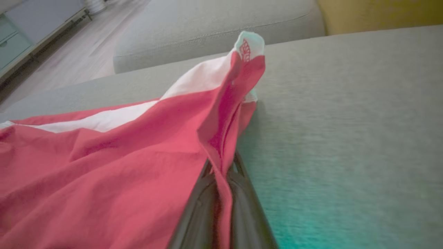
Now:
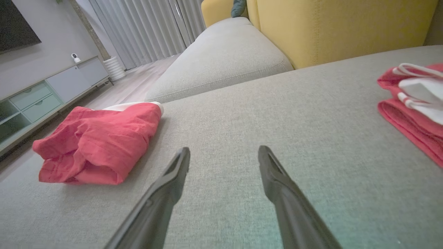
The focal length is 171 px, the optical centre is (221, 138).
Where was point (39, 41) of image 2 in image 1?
out of view
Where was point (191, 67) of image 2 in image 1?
[176, 8]
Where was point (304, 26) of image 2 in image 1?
out of view
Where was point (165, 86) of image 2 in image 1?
[139, 37]
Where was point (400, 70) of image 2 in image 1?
out of view
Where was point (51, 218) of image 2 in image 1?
out of view
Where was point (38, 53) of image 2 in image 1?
out of view
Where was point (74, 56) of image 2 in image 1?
out of view
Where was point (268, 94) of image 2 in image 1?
[300, 100]
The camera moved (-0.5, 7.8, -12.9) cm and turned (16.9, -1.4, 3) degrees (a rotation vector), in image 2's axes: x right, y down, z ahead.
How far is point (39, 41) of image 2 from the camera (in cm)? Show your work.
Same point in image 1: out of view, so can't triangulate
Depth by eye ≈ 198.1 cm
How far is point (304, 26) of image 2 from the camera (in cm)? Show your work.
Same point in image 1: out of view, so can't triangulate
Depth by eye ≈ 44.7 cm
